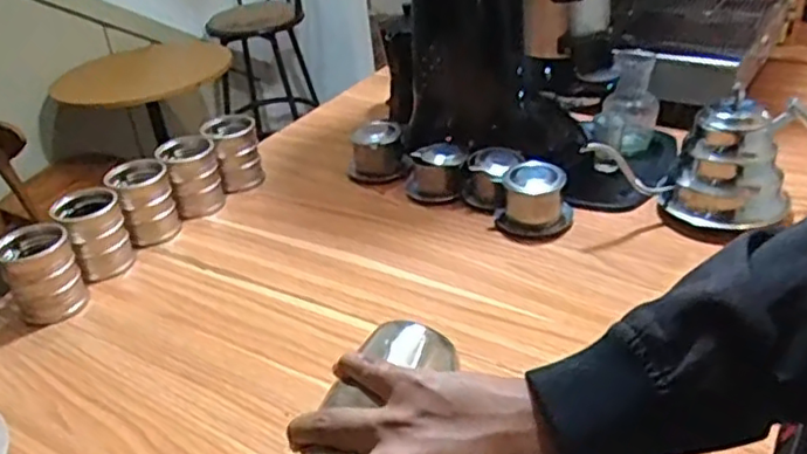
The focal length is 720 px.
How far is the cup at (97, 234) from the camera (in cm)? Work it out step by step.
Edge pixels: (78, 190), (106, 280)
Real size ~ 11.3 cm
Apparent size = sqrt((106 - 78)**2 + (280 - 190)**2) = 94 px
Depth = focal length * real size / apparent size = 720 * 11.3 / 94 = 86.6 cm
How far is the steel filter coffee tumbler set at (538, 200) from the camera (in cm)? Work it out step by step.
Edge pixels: (534, 160), (534, 239)
Real size ~ 9.6 cm
Apparent size = 239 - 160 = 79 px
Depth = focal length * real size / apparent size = 720 * 9.6 / 79 = 87.5 cm
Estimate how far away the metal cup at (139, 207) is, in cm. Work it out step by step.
Edge pixels: (129, 161), (157, 245)
Real size ~ 11.4 cm
Apparent size = sqrt((157 - 129)**2 + (245 - 161)**2) = 89 px
Depth = focal length * real size / apparent size = 720 * 11.4 / 89 = 92.2 cm
